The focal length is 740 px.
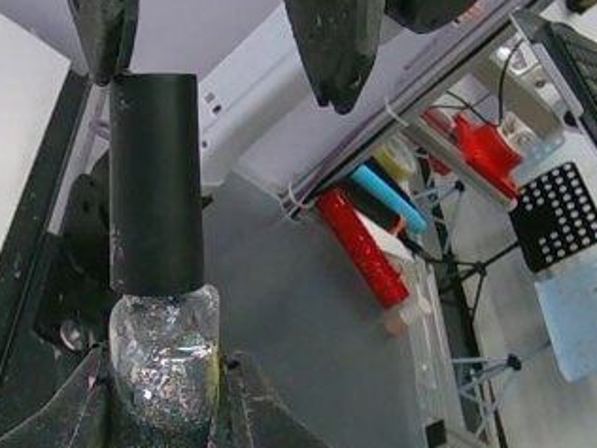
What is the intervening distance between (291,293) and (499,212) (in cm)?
263.5

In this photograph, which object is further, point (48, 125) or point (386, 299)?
point (386, 299)

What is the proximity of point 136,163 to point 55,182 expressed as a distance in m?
0.611

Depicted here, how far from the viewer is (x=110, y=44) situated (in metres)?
0.108

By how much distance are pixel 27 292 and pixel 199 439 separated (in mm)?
521

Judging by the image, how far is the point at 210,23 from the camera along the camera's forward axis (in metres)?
0.836

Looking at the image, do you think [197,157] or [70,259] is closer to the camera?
[197,157]

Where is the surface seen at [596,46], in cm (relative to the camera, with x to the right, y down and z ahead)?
(31.1, -18.6, 83.7)

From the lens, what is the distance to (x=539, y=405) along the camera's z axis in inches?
106.60

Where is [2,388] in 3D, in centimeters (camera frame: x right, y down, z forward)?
(-21.8, 12.1, 51.8)

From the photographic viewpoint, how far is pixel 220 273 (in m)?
0.783

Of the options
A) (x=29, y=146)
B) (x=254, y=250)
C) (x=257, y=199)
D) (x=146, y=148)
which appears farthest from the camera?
(x=257, y=199)

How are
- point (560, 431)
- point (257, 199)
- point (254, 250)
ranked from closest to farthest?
point (254, 250), point (257, 199), point (560, 431)

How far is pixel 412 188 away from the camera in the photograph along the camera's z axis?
1.306 meters

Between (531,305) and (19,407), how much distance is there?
8.701 ft

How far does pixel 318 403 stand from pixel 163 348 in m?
0.690

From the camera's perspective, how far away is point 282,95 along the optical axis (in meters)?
0.510

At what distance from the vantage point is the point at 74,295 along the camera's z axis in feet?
2.011

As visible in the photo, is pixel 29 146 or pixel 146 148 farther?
pixel 29 146

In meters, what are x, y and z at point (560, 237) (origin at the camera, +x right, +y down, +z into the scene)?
(0.944, 0.053, 2.830)

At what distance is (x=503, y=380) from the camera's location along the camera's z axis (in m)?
2.872

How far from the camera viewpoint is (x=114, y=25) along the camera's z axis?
107 millimetres

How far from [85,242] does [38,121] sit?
168 millimetres
